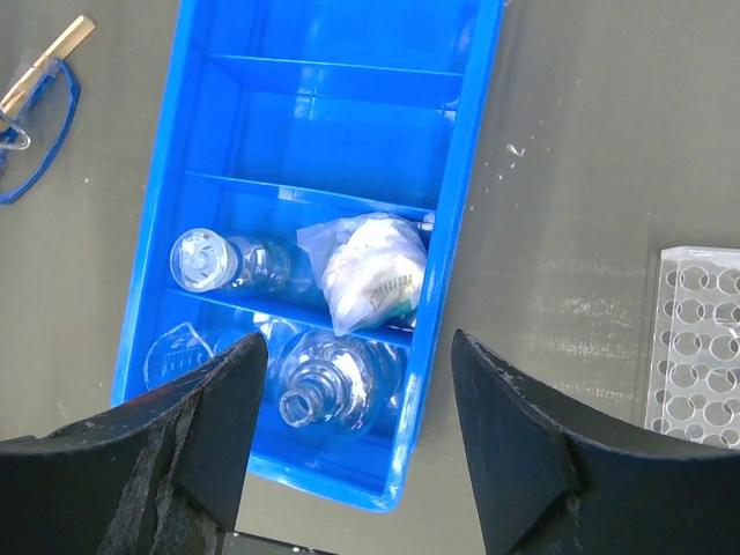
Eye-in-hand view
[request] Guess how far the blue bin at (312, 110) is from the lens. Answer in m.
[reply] About 0.353 meters
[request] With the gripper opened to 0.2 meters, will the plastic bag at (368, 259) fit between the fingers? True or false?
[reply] True
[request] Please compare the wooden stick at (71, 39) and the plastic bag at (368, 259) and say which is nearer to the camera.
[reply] The plastic bag
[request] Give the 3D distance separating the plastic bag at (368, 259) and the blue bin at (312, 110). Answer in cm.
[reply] About 14.0 centimeters
